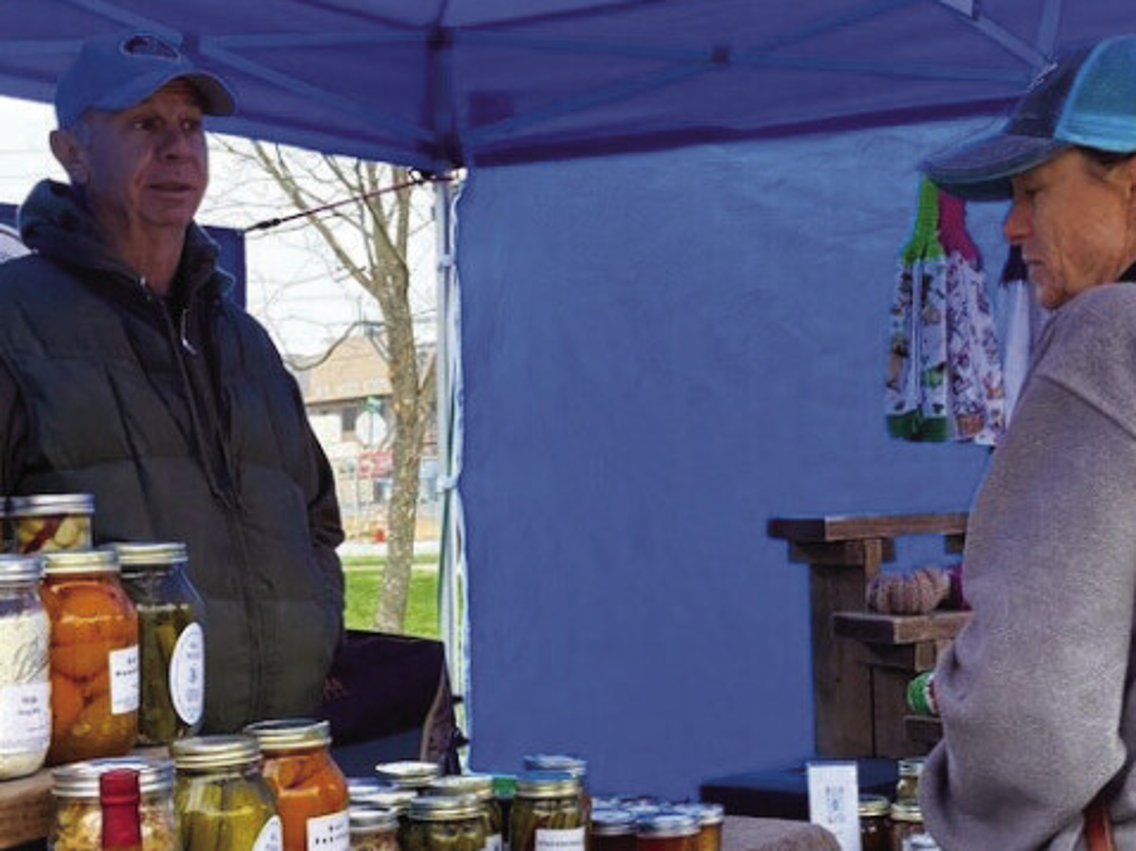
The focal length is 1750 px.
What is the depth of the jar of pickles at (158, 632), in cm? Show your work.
Opposite edges: (152, 542), (179, 738)
Actual size ~ 18.9 cm
Apparent size = sqrt((179 - 152)**2 + (738 - 542)**2) = 198 px
Distance from the camera = focal length * actual size / apparent size = 1750 * 18.9 / 198 = 167.0 cm
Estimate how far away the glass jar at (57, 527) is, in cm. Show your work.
Opposite edges: (9, 524), (93, 524)
Actual size ~ 7.9 cm
Apparent size = 93 - 9 = 84 px
Distance from the camera = focal length * actual size / apparent size = 1750 * 7.9 / 84 = 164.6 cm
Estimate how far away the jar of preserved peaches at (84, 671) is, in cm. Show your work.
Opposite edges: (88, 550), (97, 758)
Actual size ~ 18.3 cm
Apparent size = sqrt((97 - 88)**2 + (758 - 550)**2) = 208 px
Distance from the camera = focal length * actual size / apparent size = 1750 * 18.3 / 208 = 154.0 cm
